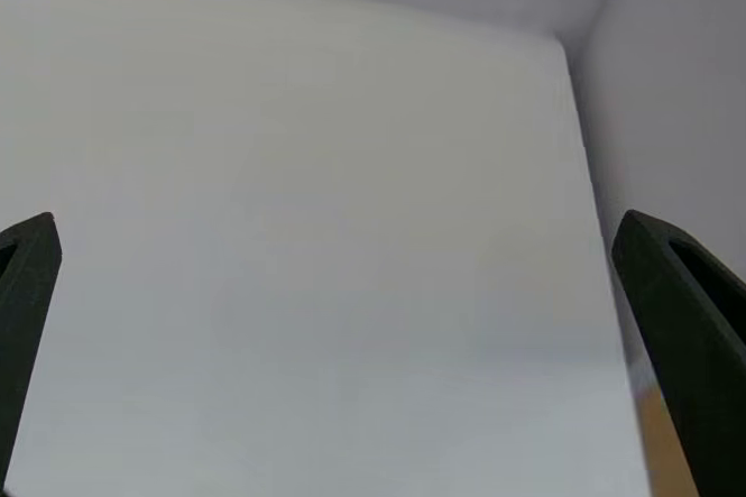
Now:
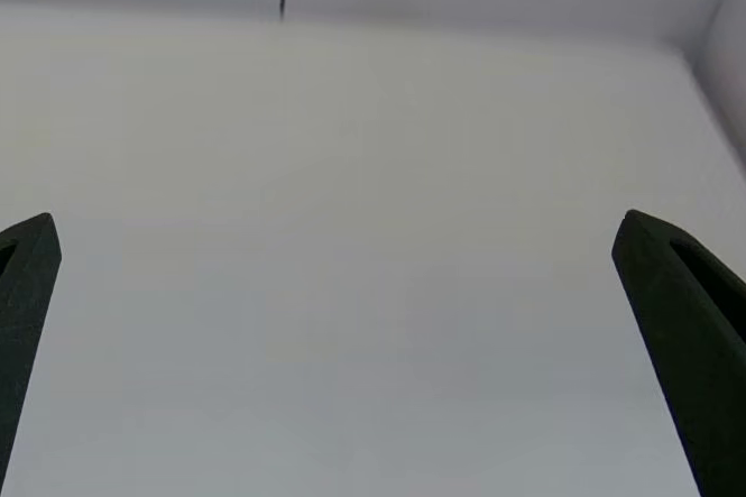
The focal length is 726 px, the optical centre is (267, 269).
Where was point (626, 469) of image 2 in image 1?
[442, 410]
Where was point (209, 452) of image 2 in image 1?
[142, 386]
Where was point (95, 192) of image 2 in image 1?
[51, 151]
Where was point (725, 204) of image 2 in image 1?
[563, 198]
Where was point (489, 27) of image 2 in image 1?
[407, 3]
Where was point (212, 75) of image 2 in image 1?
[156, 35]
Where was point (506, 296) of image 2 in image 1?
[380, 269]
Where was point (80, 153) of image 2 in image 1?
[36, 110]
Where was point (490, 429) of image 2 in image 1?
[351, 376]
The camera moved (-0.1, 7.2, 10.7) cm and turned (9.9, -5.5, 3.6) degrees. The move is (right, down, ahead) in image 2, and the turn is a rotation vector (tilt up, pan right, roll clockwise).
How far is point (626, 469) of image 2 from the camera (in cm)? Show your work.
In image 1: (442, 410)
Lens distortion: small
Corrected for the turn = (442, 410) rotated by (-9.9, 5.5, -3.6) degrees = (542, 538)
Shift in x = 542 - 626 = -84 px
Pixels from centre = 542 - 267 = 275 px
Depth = (focal length · move right - pixels from centre · move ahead) / shift = (726 · (-0.1) - 275 · 10.7) / (-84) = (-72.6 - 2942.5) / (-84) = -3015.1 / (-84) = 35.9 cm
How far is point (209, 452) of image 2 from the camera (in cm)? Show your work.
In image 1: (142, 386)
Lens distortion: small
Corrected for the turn = (142, 386) rotated by (-9.9, 5.5, -3.6) degrees = (221, 523)
Shift in y = 523 - 452 = 71 px
Pixels from centre = 523 - 269 = 254 px
Depth = (focal length · move down - pixels from centre · move ahead) / shift = (726 · 7.2 - 254 · 10.7) / 71 = (5227.2 - 2717.8) / 71 = 2509.4 / 71 = 35.3 cm
